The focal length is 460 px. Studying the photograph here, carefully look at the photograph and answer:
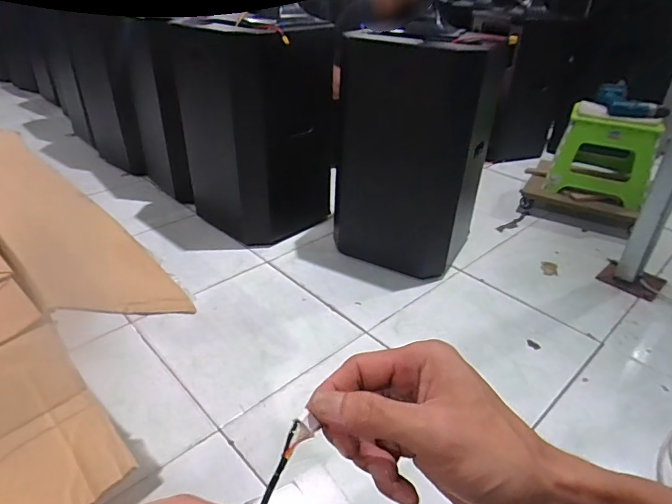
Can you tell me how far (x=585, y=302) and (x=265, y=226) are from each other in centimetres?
88.0

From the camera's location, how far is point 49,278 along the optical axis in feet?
1.749

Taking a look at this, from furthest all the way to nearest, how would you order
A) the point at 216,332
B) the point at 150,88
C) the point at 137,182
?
the point at 137,182 → the point at 150,88 → the point at 216,332

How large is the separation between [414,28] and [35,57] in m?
2.158

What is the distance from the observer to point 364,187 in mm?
1184

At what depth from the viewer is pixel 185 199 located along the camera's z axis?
1535 millimetres

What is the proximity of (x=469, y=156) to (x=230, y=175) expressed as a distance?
2.057ft

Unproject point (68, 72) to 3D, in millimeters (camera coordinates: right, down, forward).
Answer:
(-1035, -695, 1757)

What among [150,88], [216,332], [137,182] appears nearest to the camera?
[216,332]

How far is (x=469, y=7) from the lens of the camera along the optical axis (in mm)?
2034

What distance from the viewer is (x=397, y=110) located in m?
1.054

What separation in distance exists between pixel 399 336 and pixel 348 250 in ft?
1.078

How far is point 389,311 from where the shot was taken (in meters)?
1.123

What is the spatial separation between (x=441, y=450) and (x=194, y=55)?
46.38 inches

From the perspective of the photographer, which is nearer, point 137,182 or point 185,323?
point 185,323

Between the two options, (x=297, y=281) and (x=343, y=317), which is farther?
(x=297, y=281)

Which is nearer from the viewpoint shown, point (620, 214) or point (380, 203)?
point (380, 203)

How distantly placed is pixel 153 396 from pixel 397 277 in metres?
0.665

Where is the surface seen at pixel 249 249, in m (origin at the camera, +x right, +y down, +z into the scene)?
(-0.259, -0.008, 1.362)

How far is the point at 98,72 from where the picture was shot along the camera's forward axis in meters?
1.587

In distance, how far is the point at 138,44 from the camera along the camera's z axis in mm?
1344

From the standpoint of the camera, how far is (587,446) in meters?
0.879

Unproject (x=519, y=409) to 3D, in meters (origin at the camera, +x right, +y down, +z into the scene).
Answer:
(0.378, 0.324, 0.939)
